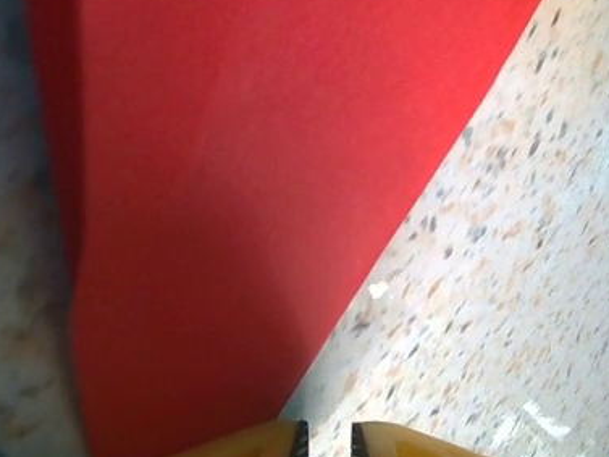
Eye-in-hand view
Looking through the camera, the surface at (13, 259) is about 5 cm away.
In this image, the depth of the surface at (89, 327) is roughly 6 cm.
The image puts the surface at (579, 7) at a depth of 10 cm.
